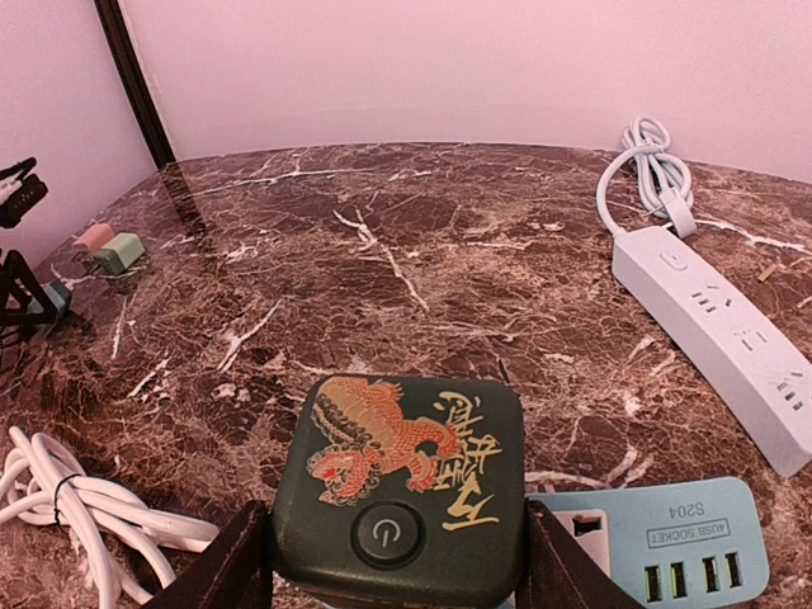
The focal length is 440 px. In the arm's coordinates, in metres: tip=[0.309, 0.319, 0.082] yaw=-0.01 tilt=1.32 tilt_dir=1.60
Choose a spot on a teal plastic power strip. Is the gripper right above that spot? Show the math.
Teal plastic power strip: at (687, 542)
Spot straight below the gripper: (395, 526)
Gap right in the picture ≈ 0.092 m
Gap up in the picture ≈ -0.007 m
Picture right, in the arm's axes = (cos(yaw), sin(yaw)) = (cos(-0.01), sin(-0.01)) = (1.000, -0.010)
Picture up, in the arm's axes = (-sin(yaw), cos(yaw)) = (0.010, 1.000)
Move = gap right × picture right + gap up × picture up = 0.092 × (1.000, -0.010) + (-0.007) × (0.010, 1.000) = (0.092, -0.008) m
New position = tip + move = (0.309, 0.319) + (0.092, -0.008) = (0.401, 0.311) m
Length of the move = √(0.092² + (-0.008)²) = 0.092 m
Lined up (within 0.02 m)? 0.092 ≥ 0.02, so no
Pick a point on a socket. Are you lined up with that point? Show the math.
Socket: at (756, 371)
Spot straight below the gripper: (395, 526)
Gap right in the picture ≈ 0.161 m
Gap up in the picture ≈ 0.058 m
Picture right, in the arm's axes = (cos(yaw), sin(yaw)) = (cos(-0.01), sin(-0.01)) = (1.000, -0.010)
Picture up, in the arm's axes = (-sin(yaw), cos(yaw)) = (0.010, 1.000)
Move = gap right × picture right + gap up × picture up = 0.161 × (1.000, -0.010) + 0.058 × (0.010, 1.000) = (0.162, 0.056) m
New position = tip + move = (0.309, 0.319) + (0.162, 0.056) = (0.471, 0.375) m
Length of the move = √(0.162² + 0.056²) = 0.171 m
Lined up (within 0.02 m)? 0.171 ≥ 0.02, so no
